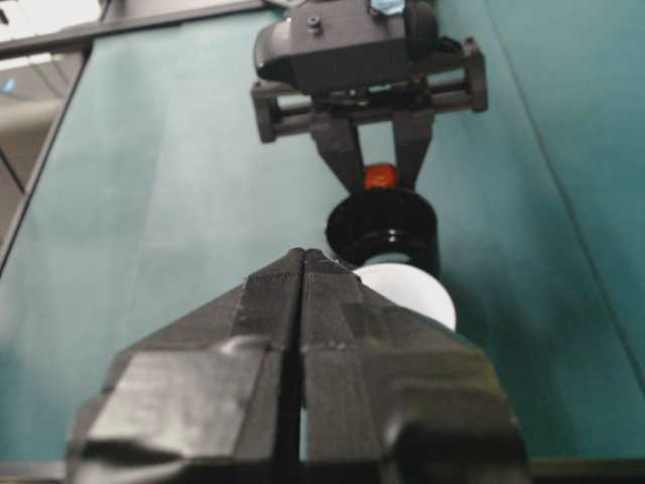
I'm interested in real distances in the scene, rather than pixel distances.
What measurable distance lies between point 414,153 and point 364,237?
0.236 feet

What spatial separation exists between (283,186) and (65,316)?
0.668ft

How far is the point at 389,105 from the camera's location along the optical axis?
401 mm

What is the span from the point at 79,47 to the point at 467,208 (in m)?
0.56

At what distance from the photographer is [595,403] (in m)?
0.37

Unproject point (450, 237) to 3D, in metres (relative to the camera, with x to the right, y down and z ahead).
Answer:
(0.086, -0.026, 0.472)

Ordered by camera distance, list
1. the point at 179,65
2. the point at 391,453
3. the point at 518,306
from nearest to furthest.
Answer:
the point at 391,453
the point at 518,306
the point at 179,65

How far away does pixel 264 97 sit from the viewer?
0.40 meters

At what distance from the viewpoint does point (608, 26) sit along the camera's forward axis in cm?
62.3

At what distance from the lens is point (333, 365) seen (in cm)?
6.7

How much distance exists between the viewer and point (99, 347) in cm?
45.4

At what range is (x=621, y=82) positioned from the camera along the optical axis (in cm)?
56.2

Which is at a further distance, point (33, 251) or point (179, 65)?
point (179, 65)

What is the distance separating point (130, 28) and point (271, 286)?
78.4cm

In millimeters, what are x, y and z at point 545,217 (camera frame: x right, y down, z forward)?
(157, -41, 471)

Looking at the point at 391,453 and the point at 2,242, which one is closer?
the point at 391,453

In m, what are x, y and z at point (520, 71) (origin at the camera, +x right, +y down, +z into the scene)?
(0.176, -0.191, 0.596)

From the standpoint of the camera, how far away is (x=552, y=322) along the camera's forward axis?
0.41m

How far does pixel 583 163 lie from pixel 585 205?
0.05 metres

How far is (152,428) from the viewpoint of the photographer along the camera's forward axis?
0.182ft

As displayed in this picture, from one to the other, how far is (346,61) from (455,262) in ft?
0.59

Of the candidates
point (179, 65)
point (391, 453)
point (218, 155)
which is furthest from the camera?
point (179, 65)

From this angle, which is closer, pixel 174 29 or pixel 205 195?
pixel 205 195
